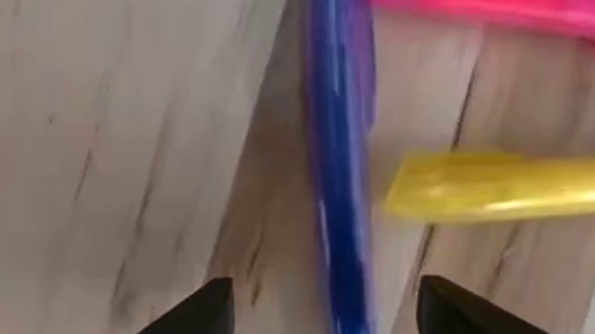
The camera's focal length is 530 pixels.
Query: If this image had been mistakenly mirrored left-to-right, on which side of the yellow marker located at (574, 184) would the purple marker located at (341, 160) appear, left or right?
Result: right
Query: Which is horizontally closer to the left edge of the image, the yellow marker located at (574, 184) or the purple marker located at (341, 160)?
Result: the purple marker
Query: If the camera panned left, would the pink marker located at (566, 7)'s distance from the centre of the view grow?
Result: yes
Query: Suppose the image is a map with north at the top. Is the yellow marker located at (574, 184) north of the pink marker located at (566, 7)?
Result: no
